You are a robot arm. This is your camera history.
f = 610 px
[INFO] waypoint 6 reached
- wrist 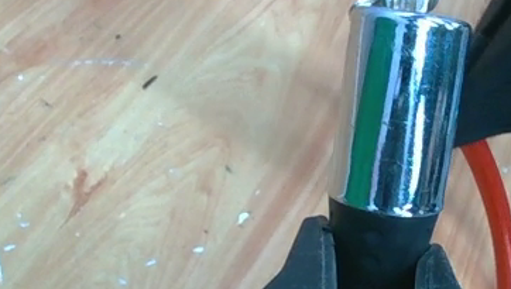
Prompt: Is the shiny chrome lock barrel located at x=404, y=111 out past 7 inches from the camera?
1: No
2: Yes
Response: 1

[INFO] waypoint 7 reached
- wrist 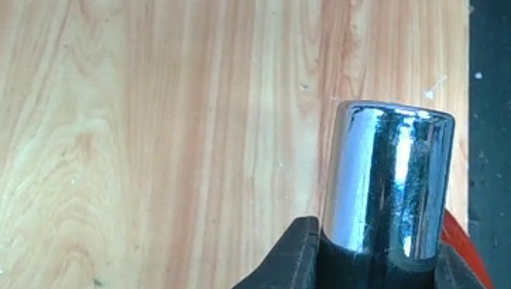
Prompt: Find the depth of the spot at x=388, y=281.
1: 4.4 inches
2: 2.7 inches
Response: 1

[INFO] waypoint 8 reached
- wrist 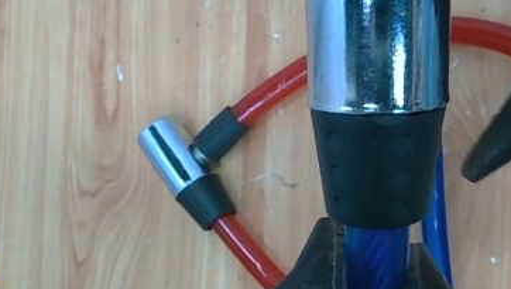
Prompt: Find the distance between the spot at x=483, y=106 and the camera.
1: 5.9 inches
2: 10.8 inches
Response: 2

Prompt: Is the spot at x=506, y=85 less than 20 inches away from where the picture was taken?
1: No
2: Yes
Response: 2

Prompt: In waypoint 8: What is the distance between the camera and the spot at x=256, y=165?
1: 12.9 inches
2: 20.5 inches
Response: 1

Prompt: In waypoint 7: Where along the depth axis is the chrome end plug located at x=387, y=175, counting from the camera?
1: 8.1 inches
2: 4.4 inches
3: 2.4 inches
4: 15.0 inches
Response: 2

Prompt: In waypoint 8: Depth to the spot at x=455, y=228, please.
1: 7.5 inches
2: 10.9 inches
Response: 2

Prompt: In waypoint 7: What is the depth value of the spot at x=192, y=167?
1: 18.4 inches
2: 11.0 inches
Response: 2

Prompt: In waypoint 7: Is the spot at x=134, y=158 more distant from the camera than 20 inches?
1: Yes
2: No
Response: 2

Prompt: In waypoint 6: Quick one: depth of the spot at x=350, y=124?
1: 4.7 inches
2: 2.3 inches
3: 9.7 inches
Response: 1

